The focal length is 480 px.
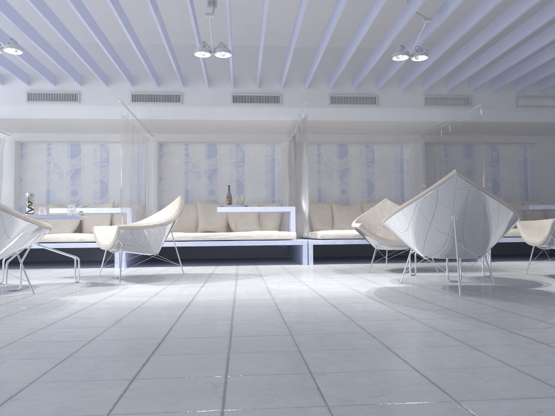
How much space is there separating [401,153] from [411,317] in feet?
21.0

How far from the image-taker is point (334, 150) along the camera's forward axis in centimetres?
811

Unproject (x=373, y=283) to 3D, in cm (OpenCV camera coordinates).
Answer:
(72, 57, 364)

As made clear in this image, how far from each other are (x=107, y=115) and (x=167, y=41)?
1.89 metres

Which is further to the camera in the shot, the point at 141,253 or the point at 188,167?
the point at 188,167

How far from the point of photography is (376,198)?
812cm

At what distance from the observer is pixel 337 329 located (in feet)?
6.22

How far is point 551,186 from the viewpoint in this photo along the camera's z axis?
8165 millimetres

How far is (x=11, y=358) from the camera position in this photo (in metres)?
1.50

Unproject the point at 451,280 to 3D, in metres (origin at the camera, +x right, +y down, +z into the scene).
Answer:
(1.32, 0.55, 3.64)

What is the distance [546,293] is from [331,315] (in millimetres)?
1554

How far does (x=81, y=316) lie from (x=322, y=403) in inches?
62.7

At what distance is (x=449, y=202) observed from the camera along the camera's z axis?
2.97 m

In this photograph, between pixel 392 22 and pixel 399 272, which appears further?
pixel 392 22

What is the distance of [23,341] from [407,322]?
150 cm

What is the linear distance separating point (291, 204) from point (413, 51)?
2914 mm

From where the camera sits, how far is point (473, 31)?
6471mm

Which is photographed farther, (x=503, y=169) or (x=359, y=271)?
(x=503, y=169)

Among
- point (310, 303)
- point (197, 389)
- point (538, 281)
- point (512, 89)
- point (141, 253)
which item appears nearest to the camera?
point (197, 389)

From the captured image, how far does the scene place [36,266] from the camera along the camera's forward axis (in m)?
6.04

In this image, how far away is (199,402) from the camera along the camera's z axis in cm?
109

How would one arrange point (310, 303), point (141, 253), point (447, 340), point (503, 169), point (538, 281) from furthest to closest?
point (503, 169) → point (141, 253) → point (538, 281) → point (310, 303) → point (447, 340)

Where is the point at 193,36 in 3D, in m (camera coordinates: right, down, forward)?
(-1.14, -2.34, 6.53)
